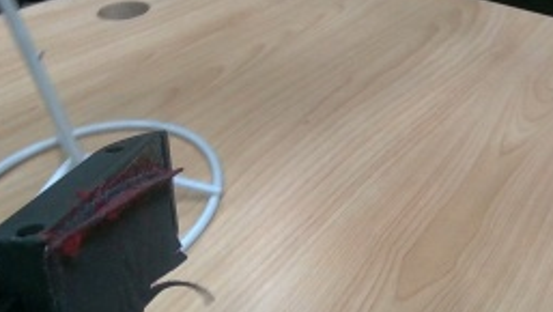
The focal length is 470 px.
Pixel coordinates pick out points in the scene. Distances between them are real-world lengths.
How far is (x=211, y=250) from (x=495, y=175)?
16.4cm

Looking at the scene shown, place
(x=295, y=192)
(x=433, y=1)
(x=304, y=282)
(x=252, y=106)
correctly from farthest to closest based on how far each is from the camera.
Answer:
(x=433, y=1) → (x=252, y=106) → (x=295, y=192) → (x=304, y=282)

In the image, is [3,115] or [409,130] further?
[3,115]

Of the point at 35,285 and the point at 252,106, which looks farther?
the point at 252,106

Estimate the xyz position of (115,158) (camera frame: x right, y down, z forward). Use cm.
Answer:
(-2.7, 0.0, 8.4)

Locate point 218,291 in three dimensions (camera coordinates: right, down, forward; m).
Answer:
(-0.025, 0.061, 0.217)

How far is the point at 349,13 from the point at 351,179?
0.801 feet

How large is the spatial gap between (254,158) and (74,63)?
202 mm

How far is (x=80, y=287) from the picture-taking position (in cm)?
6.9

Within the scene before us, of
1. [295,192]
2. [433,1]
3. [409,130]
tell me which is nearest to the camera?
[295,192]

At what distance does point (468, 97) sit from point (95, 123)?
26.0cm

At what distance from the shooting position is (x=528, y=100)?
31.9 centimetres

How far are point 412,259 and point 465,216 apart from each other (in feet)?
0.14

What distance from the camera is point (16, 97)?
36.3cm

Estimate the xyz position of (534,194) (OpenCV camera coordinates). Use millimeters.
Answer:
(145, 22, 246)

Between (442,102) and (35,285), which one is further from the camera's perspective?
(442,102)

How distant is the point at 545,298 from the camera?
0.645ft

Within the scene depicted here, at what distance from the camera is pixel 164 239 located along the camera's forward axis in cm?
8.9

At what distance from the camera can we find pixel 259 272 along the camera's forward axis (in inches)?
8.80

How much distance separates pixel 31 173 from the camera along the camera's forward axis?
0.29 metres

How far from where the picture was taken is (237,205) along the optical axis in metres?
0.26

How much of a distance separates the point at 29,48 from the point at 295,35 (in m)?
0.26

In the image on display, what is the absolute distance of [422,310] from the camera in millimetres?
199
